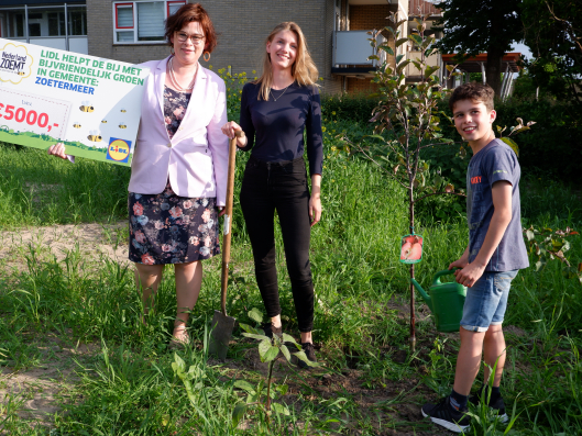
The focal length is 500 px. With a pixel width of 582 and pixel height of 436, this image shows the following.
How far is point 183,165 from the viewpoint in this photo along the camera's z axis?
270cm

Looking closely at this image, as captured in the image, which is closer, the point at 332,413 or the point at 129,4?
the point at 332,413

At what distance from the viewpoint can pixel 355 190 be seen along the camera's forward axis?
5337 mm

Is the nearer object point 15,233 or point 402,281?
point 402,281

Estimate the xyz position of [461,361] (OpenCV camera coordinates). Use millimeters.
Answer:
(764, 647, 2288)

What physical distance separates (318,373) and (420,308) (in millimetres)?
1290

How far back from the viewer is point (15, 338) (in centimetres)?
276

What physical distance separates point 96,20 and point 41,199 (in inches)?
583

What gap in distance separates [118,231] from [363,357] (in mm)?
2921

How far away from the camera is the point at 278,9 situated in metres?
16.5

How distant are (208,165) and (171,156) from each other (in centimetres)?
21

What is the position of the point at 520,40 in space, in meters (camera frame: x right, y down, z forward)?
(5.57, -4.32, 12.40)

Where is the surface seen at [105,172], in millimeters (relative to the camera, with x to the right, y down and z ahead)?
(-2348, -569, 6312)

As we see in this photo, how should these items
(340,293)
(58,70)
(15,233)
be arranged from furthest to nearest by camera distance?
(15,233) → (340,293) → (58,70)

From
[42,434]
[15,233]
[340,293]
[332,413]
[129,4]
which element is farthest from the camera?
[129,4]

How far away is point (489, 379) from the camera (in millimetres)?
2254

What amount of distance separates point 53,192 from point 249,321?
13.0 ft

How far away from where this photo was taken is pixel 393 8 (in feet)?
59.3

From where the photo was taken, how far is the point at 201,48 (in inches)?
108

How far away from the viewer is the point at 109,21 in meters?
17.9

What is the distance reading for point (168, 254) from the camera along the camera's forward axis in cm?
275

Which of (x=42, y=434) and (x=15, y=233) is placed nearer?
(x=42, y=434)

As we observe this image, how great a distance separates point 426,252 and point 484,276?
215cm
